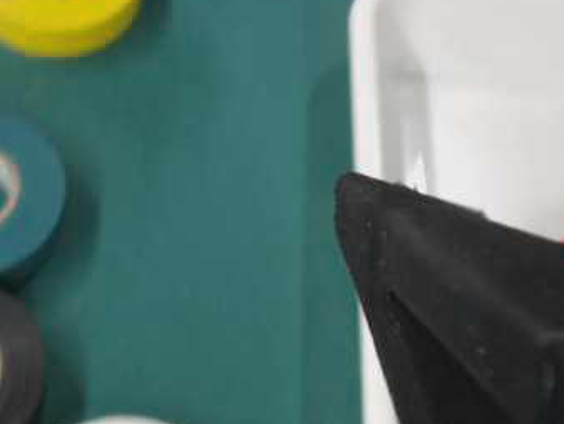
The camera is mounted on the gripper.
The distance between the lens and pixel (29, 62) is 0.432m.
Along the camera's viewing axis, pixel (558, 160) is 0.452m out.
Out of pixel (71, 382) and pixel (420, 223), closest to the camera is pixel (420, 223).
